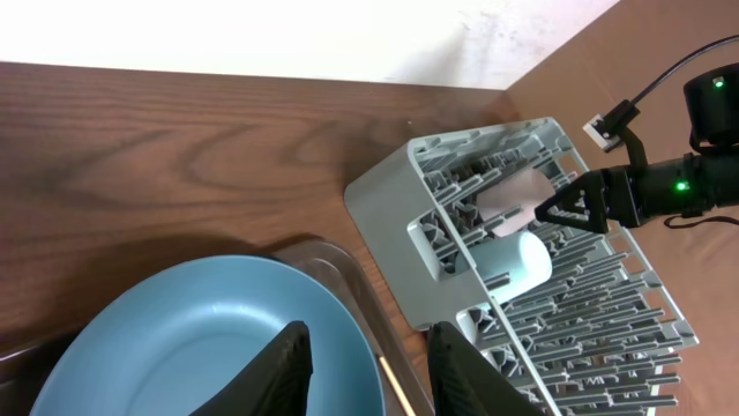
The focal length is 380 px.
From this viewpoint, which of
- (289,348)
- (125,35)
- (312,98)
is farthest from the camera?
(312,98)

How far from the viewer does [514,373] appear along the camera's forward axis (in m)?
0.33

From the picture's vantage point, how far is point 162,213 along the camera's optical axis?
29.1 centimetres

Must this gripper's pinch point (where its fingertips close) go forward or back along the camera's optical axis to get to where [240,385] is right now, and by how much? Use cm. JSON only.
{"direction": "back", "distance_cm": 3.2}

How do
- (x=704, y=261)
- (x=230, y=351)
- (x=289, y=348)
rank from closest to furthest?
1. (x=289, y=348)
2. (x=230, y=351)
3. (x=704, y=261)

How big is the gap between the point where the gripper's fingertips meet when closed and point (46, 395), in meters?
0.17

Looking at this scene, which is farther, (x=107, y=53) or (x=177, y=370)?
(x=107, y=53)

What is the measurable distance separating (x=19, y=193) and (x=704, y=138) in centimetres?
55.0

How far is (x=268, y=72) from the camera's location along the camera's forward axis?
430mm

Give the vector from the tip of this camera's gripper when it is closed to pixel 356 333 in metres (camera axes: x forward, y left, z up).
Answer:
(0.193, 0.011, -0.062)

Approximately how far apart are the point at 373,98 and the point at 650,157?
1.925ft

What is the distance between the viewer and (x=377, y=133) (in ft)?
1.68

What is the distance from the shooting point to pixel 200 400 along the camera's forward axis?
0.808 ft

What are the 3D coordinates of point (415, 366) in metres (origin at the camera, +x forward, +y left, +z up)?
(0.372, -0.042, -0.157)

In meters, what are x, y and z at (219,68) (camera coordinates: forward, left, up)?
(0.386, 0.158, 0.144)

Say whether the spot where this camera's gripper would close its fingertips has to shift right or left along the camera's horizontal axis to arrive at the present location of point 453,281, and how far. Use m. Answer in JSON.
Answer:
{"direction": "right", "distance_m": 0.075}

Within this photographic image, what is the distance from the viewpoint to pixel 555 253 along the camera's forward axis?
1.999 ft

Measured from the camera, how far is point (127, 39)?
305 mm

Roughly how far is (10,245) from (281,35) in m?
0.29

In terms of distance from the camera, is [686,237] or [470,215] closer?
[470,215]

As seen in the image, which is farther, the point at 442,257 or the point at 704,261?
the point at 704,261

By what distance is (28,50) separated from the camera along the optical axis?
27.4 cm

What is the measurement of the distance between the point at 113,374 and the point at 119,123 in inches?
7.77

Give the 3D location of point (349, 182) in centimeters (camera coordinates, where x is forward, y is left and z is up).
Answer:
(43.5, 2.7, 3.1)

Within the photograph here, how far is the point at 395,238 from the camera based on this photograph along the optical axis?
0.38m

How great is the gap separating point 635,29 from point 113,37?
85.0 cm

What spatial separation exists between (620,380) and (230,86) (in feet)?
1.97
